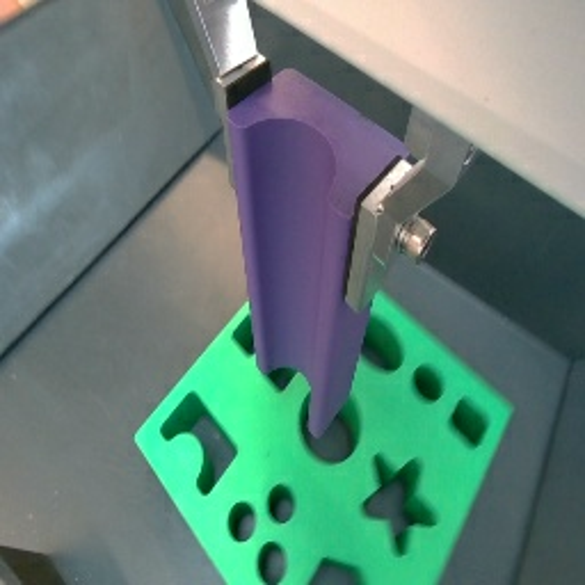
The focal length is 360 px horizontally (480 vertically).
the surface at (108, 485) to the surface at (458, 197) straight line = 15.8 inches
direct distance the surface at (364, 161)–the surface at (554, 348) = 14.7 inches
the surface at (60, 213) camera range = 16.6 inches
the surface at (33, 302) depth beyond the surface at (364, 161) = 11.4 inches
